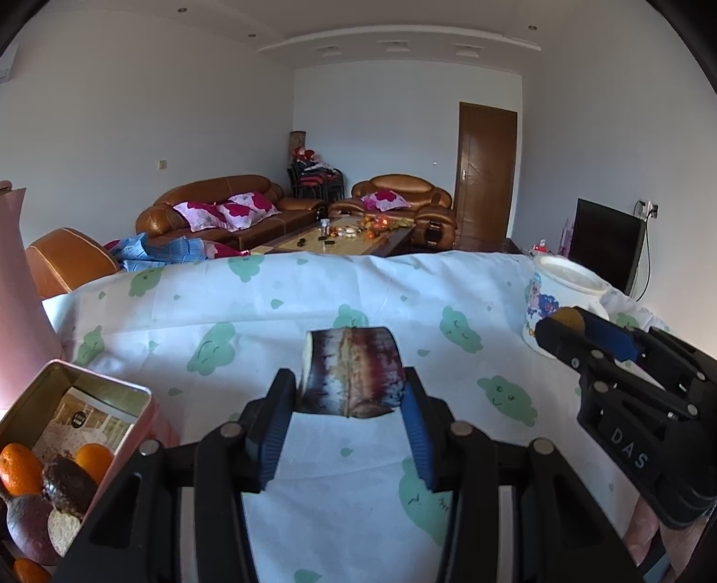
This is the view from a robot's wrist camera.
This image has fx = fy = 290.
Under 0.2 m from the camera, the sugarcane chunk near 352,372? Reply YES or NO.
YES
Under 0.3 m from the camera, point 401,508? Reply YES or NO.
YES
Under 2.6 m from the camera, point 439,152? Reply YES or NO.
NO
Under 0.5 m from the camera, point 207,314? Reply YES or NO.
YES
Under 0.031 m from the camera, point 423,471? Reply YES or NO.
NO
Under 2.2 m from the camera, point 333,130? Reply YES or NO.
NO
